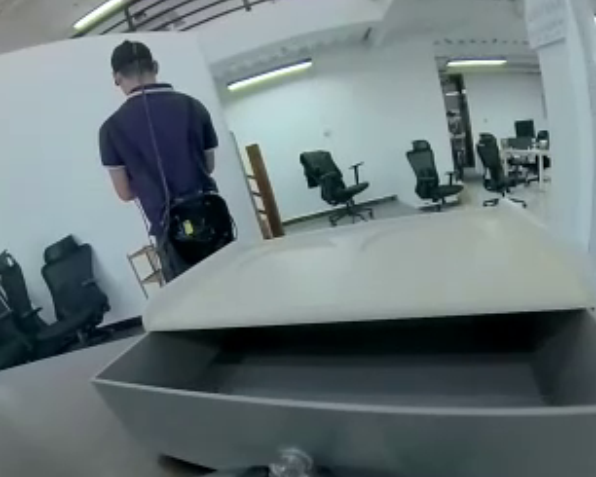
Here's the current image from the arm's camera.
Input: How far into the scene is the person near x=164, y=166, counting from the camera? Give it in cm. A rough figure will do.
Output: 108 centimetres
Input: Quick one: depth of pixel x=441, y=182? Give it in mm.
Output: 4623 millimetres
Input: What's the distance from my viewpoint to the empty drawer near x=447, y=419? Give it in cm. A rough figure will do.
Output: 8 centimetres
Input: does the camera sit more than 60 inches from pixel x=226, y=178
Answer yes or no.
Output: Yes
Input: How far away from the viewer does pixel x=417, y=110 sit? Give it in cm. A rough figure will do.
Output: 455 centimetres
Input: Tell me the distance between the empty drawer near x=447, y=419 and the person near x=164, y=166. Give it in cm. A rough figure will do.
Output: 119 centimetres
